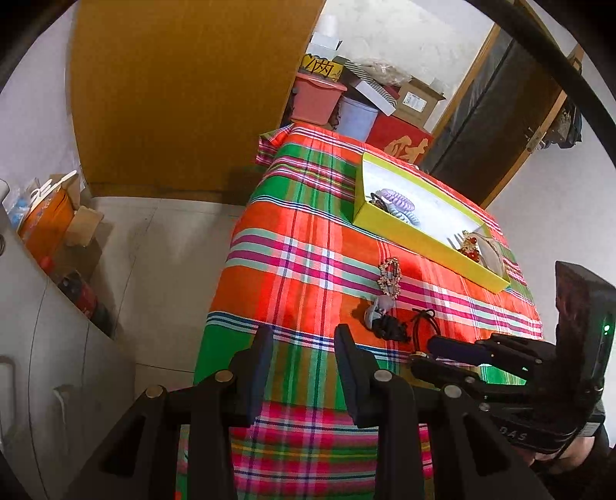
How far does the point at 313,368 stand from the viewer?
0.154m

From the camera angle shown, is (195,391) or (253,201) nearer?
(195,391)

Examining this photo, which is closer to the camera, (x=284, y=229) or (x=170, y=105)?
(x=284, y=229)

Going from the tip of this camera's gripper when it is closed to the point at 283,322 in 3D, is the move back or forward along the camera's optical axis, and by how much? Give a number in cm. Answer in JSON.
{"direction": "forward", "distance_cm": 3.6}

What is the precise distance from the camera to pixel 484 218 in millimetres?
465

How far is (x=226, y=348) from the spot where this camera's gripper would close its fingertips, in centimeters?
5.6

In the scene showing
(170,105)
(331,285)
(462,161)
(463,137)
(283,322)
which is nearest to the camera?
(283,322)

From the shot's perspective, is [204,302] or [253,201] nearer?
[253,201]

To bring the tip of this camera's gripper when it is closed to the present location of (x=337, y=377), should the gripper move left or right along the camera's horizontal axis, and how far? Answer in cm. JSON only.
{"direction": "right", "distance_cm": 2.3}

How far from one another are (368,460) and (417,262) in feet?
0.704

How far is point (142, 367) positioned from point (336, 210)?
0.623 meters

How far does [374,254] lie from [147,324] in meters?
0.639

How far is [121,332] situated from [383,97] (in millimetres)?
1305

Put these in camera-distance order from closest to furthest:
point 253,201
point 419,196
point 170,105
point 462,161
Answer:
point 253,201 < point 419,196 < point 170,105 < point 462,161

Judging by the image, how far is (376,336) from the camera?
0.184 meters

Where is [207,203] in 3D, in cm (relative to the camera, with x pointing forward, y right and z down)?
(88.2, -39.9, -26.6)

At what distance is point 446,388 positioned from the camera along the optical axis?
64 mm

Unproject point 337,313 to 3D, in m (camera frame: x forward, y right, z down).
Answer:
(0.185, 0.025, 0.036)

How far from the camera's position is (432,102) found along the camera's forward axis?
2.851 ft

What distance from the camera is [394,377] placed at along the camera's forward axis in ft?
0.237

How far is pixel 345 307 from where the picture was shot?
191 mm

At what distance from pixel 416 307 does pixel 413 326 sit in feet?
0.076

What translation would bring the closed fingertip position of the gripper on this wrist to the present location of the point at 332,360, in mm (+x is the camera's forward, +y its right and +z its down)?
(31, 20, 32)

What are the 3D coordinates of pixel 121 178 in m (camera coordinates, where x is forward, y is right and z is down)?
(0.676, -0.731, -0.359)

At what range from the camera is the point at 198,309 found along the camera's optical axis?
642 millimetres

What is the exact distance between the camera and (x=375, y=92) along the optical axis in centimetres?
76.8

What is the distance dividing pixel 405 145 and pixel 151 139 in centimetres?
121.0
